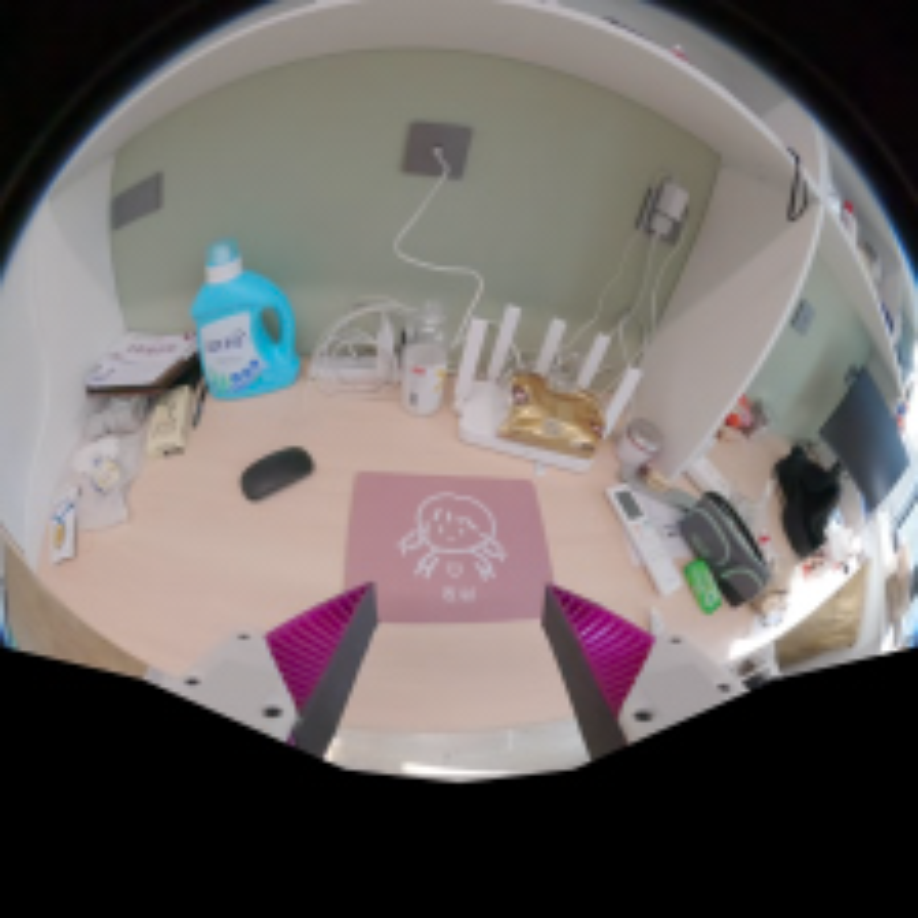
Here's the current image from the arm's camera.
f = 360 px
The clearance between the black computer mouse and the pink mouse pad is 6 cm.
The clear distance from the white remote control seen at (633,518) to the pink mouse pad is 12 cm.
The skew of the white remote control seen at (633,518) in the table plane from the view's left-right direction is 72°.
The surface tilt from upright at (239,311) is 1°.
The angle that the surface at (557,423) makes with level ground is 50°.
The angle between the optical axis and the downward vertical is 41°.
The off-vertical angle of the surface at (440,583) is 90°.
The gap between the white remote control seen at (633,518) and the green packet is 3 cm.
